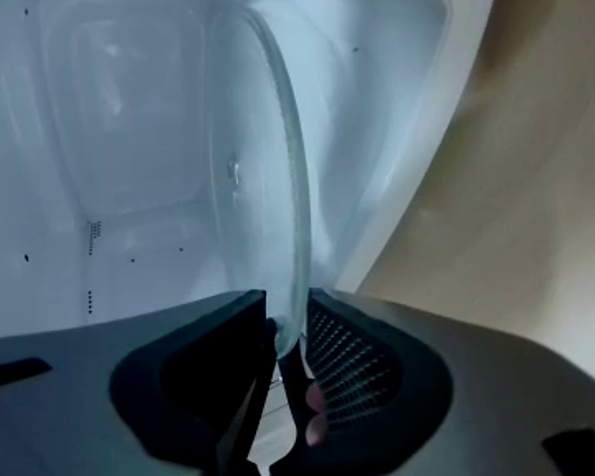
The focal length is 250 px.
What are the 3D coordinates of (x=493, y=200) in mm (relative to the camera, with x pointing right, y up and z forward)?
(91, 12, 100)

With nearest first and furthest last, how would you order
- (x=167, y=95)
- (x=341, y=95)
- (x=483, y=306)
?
(x=341, y=95) < (x=483, y=306) < (x=167, y=95)

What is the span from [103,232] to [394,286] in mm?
337

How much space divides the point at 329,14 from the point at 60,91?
0.266 meters

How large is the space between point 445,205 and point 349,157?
0.196ft

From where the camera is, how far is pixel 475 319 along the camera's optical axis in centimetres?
12.7

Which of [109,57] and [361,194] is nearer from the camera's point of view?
[361,194]

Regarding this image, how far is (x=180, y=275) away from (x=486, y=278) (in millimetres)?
298

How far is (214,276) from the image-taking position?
0.301 m

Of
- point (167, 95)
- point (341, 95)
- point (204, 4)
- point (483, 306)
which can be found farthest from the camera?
point (167, 95)

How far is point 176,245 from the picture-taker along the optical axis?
31.7cm

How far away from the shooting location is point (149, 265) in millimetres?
290

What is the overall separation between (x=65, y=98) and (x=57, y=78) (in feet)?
0.073

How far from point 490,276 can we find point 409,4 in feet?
0.416

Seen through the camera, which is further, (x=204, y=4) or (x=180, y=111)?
(x=180, y=111)

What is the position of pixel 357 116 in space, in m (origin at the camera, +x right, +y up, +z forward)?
(0.026, 0.049, 0.094)

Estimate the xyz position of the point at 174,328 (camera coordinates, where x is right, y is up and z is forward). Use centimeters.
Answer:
(-3.7, -2.9, 7.3)

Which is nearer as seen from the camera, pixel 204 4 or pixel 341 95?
pixel 341 95

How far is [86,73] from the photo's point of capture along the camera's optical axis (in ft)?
0.524

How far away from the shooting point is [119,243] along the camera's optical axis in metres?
0.285

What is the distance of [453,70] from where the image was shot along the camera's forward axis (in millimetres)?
66

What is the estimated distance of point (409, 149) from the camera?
86 millimetres

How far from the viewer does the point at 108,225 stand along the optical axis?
286 millimetres
